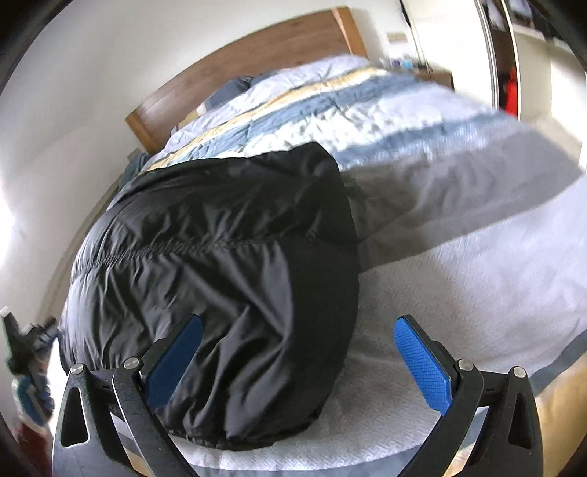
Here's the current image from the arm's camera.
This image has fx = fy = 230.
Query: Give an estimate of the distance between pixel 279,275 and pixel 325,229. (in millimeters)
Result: 62 millimeters
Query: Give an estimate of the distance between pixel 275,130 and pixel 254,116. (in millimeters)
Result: 403 millimeters
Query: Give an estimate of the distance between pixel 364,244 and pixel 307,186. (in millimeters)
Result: 89 millimeters
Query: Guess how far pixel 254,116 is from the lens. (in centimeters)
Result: 90.1 centimeters
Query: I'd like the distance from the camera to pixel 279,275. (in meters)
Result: 0.151 meters
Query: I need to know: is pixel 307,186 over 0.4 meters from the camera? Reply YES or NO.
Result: NO
